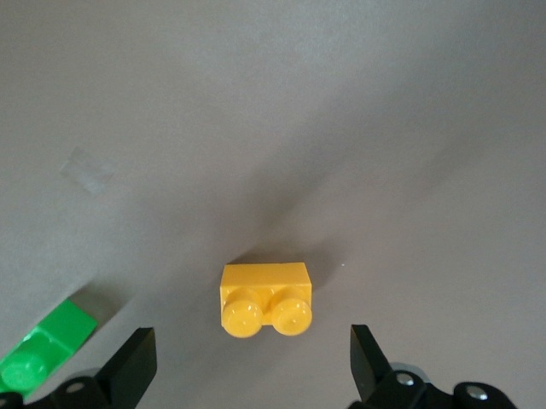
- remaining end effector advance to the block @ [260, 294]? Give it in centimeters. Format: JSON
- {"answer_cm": 6.1}
